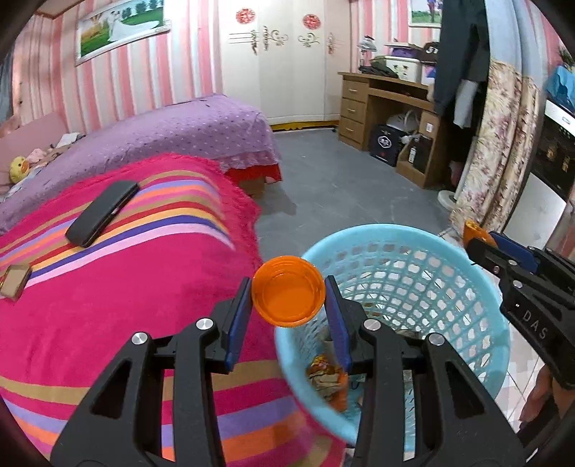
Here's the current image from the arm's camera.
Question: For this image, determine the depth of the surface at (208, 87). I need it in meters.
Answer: 2.252 m.

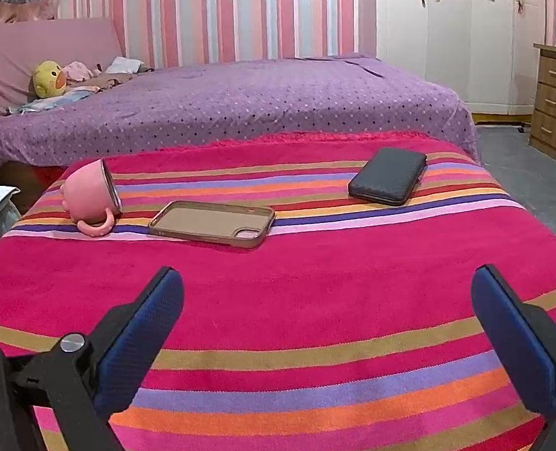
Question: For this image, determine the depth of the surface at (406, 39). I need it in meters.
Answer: 2.151 m.

